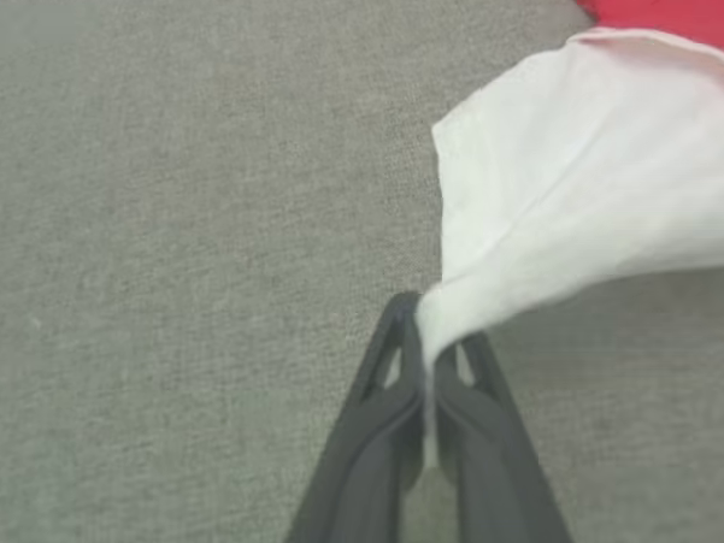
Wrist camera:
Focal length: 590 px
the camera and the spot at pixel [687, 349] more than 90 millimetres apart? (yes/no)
yes
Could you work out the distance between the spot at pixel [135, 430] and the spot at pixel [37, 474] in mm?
27 millimetres
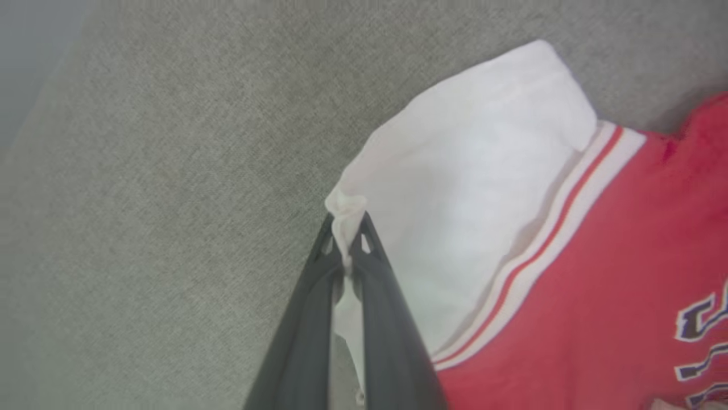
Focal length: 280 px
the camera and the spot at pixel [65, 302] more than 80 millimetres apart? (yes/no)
yes
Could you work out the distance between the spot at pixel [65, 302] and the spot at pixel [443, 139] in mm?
243 millimetres
